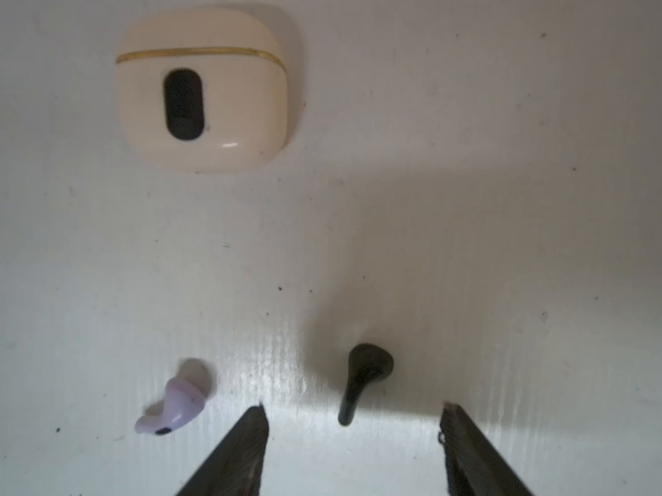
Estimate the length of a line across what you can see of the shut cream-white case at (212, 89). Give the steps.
Physical span ≈ 5.1 cm
Endpoints: (118, 91), (286, 88)
Span in the image = √((286 − 118)² + (91 − 88)²) = 168 px
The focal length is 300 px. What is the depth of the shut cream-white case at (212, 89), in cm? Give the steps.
Depth = focal length × physical span ÷ span in the image = 300 × 5.1 ÷ 168 = 9.1 cm
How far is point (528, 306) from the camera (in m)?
0.111
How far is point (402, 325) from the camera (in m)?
0.115
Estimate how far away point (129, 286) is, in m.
0.116
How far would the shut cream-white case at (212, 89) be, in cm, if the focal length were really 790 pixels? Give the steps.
Depth = focal length × physical span ÷ span in the image = 790 × 5.1 ÷ 168 = 24.0 cm
